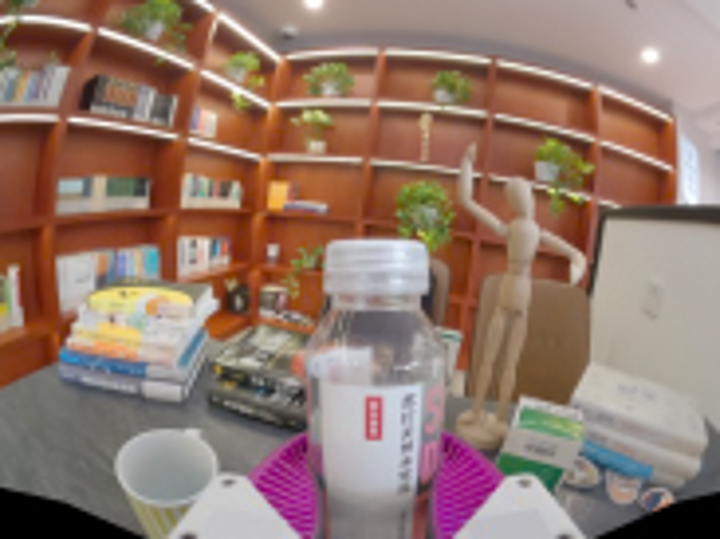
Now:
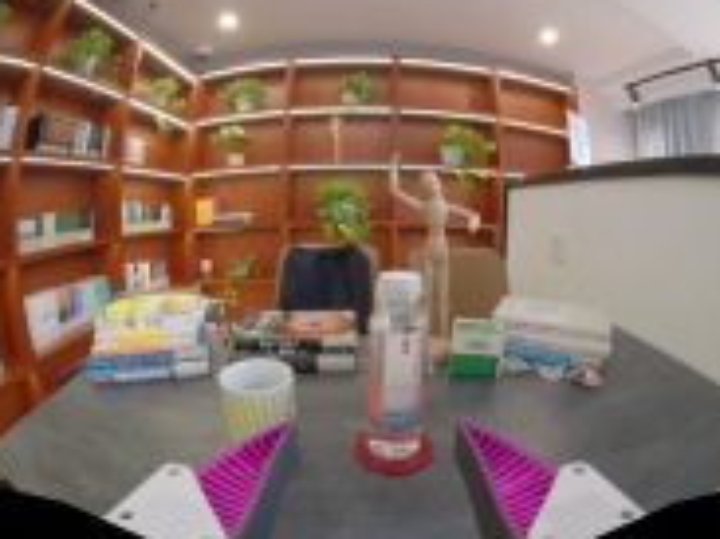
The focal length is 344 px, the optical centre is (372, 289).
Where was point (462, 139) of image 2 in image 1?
[558, 156]
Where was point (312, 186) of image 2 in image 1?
[394, 185]
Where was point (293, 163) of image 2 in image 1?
[376, 157]
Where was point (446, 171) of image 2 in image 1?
[538, 187]
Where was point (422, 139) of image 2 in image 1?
[516, 150]
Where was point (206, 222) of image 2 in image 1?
[278, 206]
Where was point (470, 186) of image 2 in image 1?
[562, 209]
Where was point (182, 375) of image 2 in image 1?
[150, 396]
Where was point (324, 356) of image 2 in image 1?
hidden
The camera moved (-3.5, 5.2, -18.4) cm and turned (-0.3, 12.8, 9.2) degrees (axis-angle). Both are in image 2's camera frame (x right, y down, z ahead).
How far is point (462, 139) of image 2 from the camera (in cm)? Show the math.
Match in image 1: (558, 156)
Lens distortion: too large to triangulate
Estimated depth ~ 224.0 cm
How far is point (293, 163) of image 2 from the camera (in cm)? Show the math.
Match in image 1: (376, 157)
Lens distortion: too large to triangulate
Estimated depth ~ 239.8 cm
